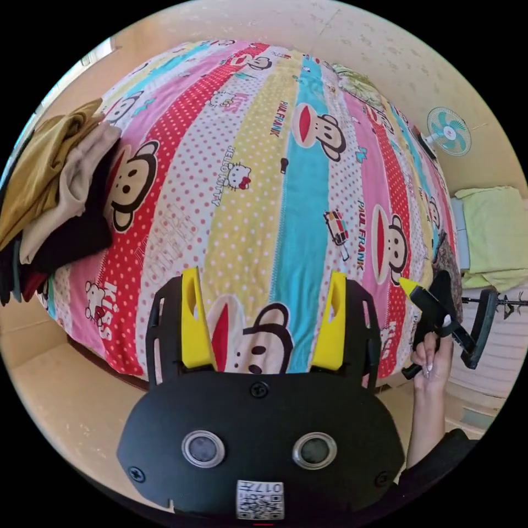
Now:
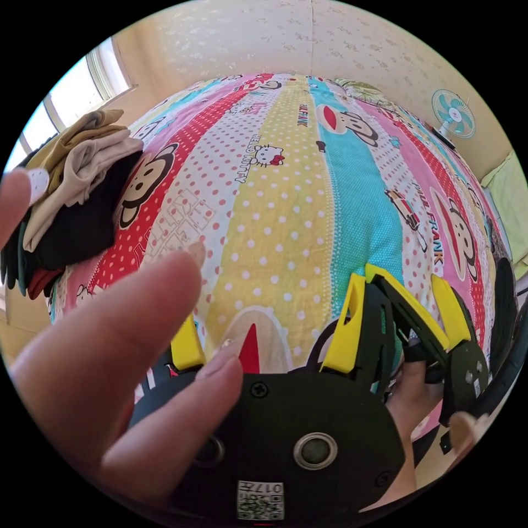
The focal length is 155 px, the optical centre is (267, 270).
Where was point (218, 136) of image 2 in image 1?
[196, 142]
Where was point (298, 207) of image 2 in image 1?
[254, 230]
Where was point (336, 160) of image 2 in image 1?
[292, 182]
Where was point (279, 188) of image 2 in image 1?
[243, 213]
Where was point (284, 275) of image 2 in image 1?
[241, 275]
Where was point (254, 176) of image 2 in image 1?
[226, 200]
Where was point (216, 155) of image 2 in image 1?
[196, 169]
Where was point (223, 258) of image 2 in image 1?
[205, 263]
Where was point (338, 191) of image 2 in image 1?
[285, 215]
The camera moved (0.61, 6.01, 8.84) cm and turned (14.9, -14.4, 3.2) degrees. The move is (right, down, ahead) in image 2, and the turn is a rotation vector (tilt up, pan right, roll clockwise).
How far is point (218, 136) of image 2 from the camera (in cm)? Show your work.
In image 1: (196, 142)
Lens distortion: too large to triangulate
Estimated depth ~ 18.7 cm
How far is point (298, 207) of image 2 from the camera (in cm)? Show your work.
In image 1: (254, 230)
Lens distortion: small
Corrected for the turn = (254, 230) rotated by (-14.9, 14.4, -3.2) degrees = (292, 271)
Parallax in y = 271 - 207 = 64 px
Pixels from centre = 271 - 270 = 1 px
Depth = (focal length * move down - pixels from centre * move ahead) / parallax = (155 * 6.01 - 1 * 8.84) / 64 = (931.55 - 8.84) / 64 = 922.71 / 64 = 14.4 cm
